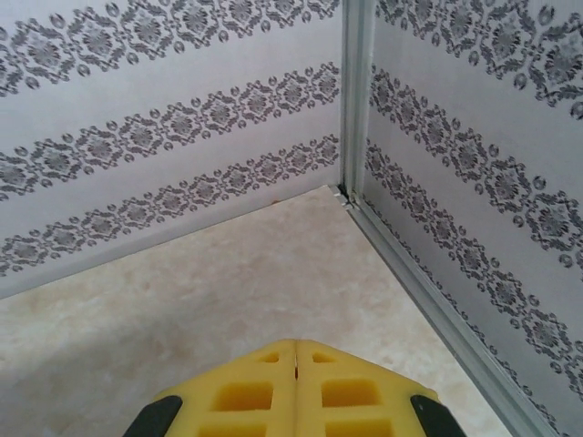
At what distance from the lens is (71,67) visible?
429mm

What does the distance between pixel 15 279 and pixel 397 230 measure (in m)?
0.66

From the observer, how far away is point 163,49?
1.491ft

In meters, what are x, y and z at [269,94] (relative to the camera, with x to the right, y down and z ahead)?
(-0.035, -0.197, 0.551)

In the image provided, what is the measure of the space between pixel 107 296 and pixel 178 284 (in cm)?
11.9

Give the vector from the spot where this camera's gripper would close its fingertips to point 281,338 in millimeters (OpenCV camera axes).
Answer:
(-16, 128, 412)

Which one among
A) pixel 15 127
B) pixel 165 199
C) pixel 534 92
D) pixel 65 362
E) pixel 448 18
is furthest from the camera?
pixel 165 199

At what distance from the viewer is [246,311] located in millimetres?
537

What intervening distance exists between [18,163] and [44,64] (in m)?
0.14

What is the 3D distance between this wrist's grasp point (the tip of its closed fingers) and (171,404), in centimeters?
3.9

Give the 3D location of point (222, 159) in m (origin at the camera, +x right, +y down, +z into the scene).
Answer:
(-0.115, -0.105, 0.599)

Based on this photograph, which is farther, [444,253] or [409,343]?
[444,253]

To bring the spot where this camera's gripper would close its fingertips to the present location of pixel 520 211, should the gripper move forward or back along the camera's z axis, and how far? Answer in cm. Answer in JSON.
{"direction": "forward", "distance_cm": 28.0}

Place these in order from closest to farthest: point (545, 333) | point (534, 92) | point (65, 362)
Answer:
point (534, 92) → point (545, 333) → point (65, 362)

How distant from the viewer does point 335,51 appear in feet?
1.78

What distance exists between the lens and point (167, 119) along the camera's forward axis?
1.695 feet

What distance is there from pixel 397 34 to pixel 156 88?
326 mm

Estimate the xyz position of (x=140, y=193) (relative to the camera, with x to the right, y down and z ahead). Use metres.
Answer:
(-0.245, -0.047, 0.580)

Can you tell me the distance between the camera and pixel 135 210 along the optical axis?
596mm

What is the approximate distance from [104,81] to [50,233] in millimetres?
268

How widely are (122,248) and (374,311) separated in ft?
1.46

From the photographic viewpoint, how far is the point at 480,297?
489mm

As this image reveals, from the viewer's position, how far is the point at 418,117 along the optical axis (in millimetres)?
478

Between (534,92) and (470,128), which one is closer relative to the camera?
(534,92)

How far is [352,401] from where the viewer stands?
0.07m

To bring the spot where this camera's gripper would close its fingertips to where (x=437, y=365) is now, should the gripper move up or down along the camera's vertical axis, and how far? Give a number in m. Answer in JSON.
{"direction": "down", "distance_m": 0.150}

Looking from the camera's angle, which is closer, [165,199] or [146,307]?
[146,307]
